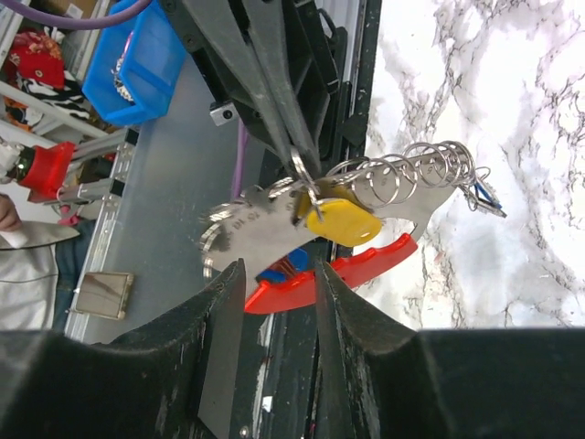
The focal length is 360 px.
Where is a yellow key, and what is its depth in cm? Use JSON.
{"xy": [350, 226], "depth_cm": 15.6}
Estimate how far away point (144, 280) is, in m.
0.601
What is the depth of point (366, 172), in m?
0.151
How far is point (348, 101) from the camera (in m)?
0.463
